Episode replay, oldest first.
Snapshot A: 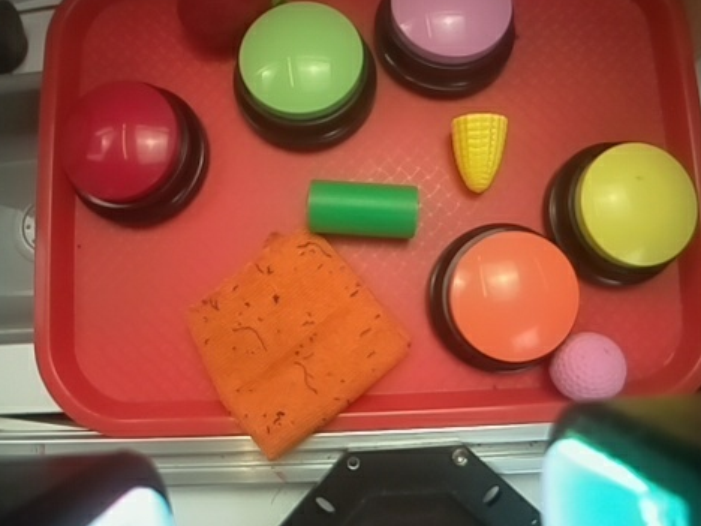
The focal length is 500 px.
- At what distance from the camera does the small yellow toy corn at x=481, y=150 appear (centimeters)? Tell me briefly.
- Maybe 28.6 centimetres.
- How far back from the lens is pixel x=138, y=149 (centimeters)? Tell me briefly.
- Approximately 28.5 centimetres.
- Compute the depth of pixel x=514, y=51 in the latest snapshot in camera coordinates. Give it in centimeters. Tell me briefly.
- Looks like 32.0 centimetres.
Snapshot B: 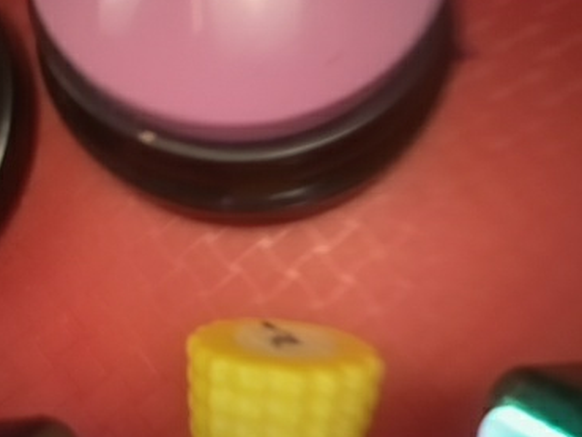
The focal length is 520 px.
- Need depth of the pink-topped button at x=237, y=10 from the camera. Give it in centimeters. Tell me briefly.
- 8.6 centimetres.
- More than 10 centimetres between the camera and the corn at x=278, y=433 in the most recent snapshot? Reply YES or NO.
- NO
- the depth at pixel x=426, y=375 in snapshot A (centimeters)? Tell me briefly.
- The depth is 28.7 centimetres.
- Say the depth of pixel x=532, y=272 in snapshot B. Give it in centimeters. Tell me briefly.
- It's roughly 10.8 centimetres from the lens.
